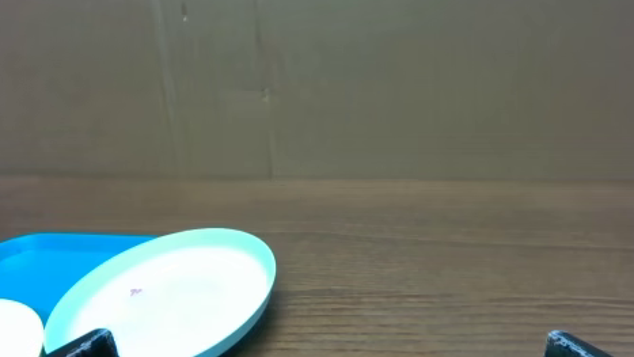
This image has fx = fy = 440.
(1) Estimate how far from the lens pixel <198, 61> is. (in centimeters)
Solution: 60.9 cm
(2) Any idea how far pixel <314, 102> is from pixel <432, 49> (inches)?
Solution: 6.6 in
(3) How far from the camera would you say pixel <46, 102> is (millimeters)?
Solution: 675 mm
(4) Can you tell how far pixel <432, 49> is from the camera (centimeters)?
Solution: 55.2 cm
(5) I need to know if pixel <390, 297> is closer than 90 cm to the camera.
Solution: Yes
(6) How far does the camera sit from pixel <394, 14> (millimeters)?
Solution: 544 mm
